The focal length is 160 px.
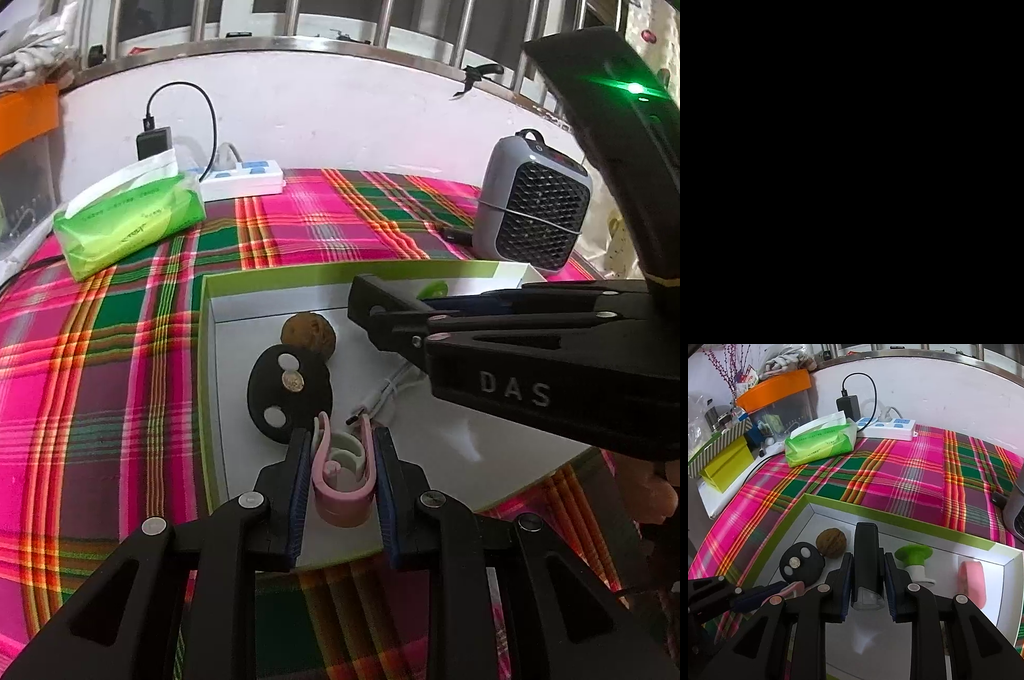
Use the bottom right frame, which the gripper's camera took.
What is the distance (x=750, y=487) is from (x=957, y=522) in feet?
1.208

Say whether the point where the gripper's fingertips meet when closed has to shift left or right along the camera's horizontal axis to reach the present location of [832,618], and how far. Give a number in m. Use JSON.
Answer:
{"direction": "left", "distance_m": 0.021}

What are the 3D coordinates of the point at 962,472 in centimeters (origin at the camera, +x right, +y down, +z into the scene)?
(16.9, -6.5, 20.8)

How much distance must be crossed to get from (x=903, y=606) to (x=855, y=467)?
0.218 meters

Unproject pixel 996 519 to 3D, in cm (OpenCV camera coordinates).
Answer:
(17.8, 0.7, 14.4)

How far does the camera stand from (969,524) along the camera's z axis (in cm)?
14.8

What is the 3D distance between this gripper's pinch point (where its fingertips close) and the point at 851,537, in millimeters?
43

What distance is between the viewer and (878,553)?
113 millimetres

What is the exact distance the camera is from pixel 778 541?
15.2 centimetres

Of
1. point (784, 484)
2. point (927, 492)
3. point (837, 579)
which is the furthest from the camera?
point (784, 484)

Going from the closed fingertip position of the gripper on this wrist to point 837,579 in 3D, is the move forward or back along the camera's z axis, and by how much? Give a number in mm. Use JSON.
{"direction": "back", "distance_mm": 42}

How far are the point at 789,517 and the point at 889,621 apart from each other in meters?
0.141

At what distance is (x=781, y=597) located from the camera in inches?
2.66

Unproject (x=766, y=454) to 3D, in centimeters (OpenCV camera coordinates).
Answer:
(-26.5, -17.2, 39.7)

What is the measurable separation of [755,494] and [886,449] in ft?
0.854

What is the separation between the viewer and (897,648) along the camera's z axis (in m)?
0.090

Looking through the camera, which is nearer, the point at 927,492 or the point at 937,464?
the point at 927,492

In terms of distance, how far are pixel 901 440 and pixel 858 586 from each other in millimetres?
291

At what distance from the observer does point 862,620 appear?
112 mm

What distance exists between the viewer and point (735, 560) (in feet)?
0.575

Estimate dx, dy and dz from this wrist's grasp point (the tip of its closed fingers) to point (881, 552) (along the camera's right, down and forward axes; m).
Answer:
(0.009, -0.010, -0.012)

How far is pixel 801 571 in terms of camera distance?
13.2 cm

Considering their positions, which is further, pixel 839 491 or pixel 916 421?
pixel 916 421

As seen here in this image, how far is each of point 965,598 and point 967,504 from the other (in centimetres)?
14.8

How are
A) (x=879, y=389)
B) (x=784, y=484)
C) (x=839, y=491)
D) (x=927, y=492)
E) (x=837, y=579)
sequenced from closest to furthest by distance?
(x=837, y=579) < (x=927, y=492) < (x=839, y=491) < (x=784, y=484) < (x=879, y=389)

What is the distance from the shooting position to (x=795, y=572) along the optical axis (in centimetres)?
13.2
